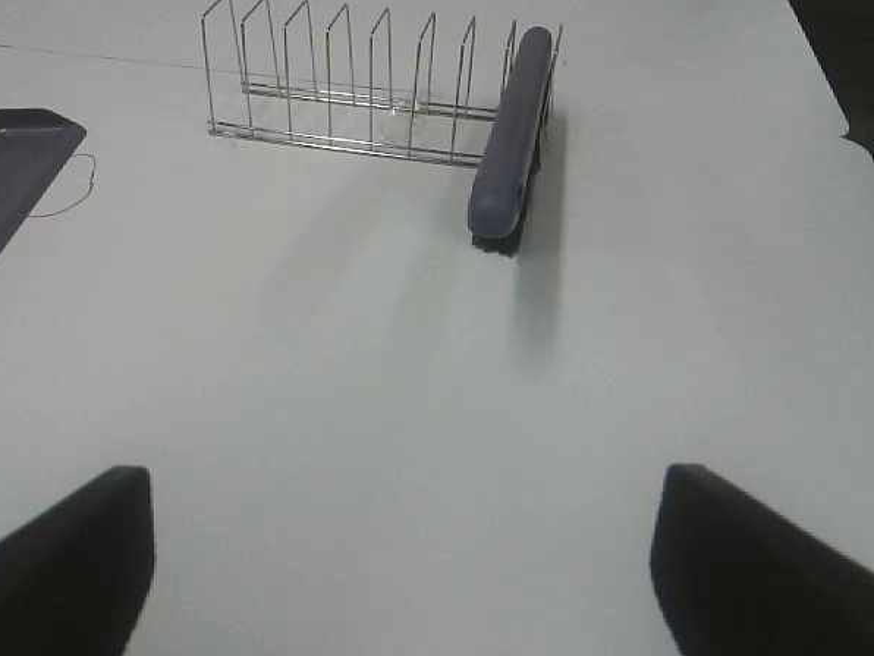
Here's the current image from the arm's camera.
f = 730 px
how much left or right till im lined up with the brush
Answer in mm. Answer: right by 75
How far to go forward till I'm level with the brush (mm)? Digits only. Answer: 375
